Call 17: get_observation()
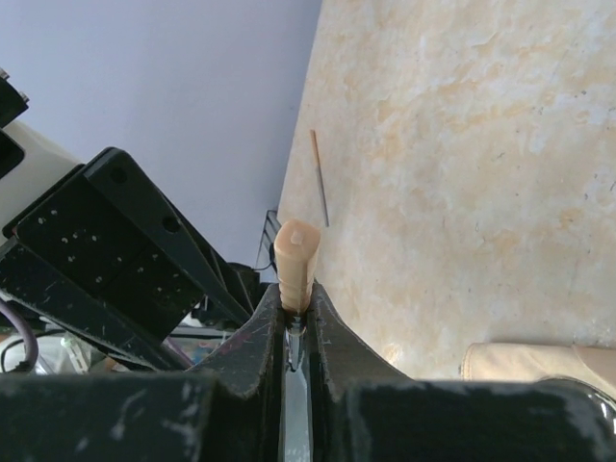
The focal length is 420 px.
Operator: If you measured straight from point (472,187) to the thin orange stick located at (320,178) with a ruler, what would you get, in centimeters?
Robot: 32.8
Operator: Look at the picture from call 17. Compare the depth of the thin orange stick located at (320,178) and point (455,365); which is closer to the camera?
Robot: point (455,365)
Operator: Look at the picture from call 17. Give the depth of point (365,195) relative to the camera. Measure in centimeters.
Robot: 47.6
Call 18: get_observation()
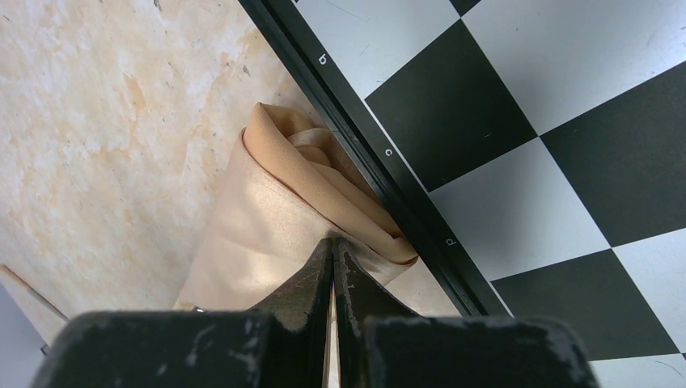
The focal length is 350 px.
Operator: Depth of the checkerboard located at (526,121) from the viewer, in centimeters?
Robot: 8.8
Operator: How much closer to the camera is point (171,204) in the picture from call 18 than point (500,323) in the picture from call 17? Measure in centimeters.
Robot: 4.5
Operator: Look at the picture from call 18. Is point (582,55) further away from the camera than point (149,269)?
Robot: No.
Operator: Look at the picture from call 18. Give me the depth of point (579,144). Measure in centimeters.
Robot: 8.4
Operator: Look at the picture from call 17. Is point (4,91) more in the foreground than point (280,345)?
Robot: No.
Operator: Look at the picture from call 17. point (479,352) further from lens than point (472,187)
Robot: No.
